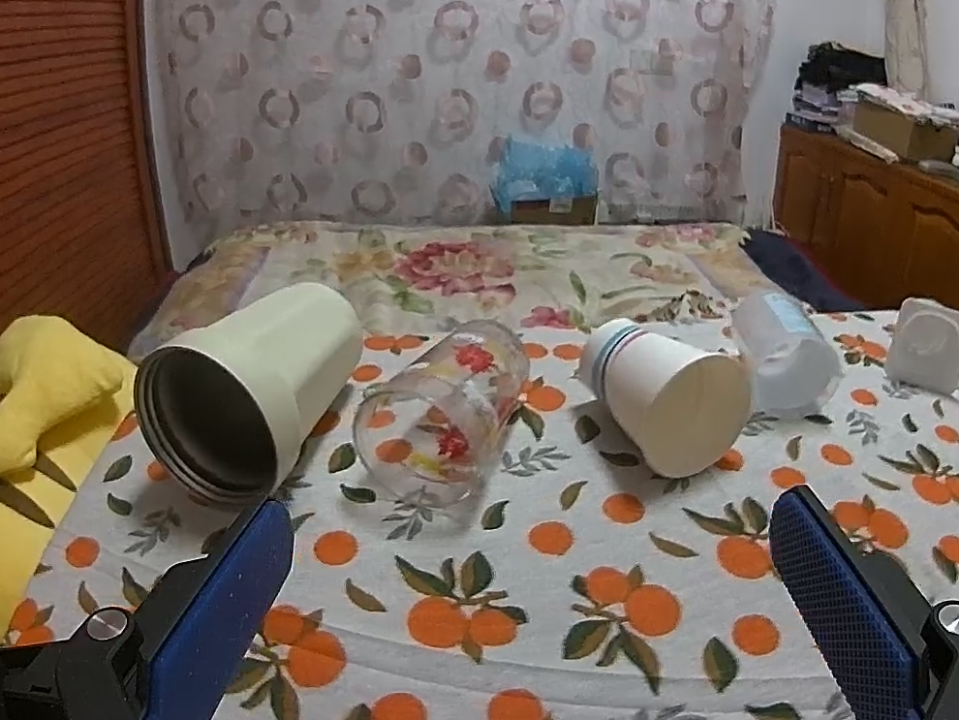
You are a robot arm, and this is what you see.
**Question:** The length of the white paper cup seen at (681, 402) is what? Measure in inches.
**Answer:** 3.8 inches.

**Question:** Depth reading at the yellow plush toy? Measure in inches.
**Answer:** Depth: 16.1 inches.

**Question:** Is the white paper cup seen at (681, 402) or the orange-print cloth seen at (558, 700) the nearer one?
**Answer:** The orange-print cloth is closest.

**Question:** Could you tell me how far apart the yellow plush toy seen at (46, 402) and the orange-print cloth seen at (558, 700) really are? Measure in inches.
**Answer:** 20.0 inches

**Question:** Could you tell me the width of the white paper cup seen at (681, 402)? Measure in inches.
**Answer:** 2.3 inches, roughly.

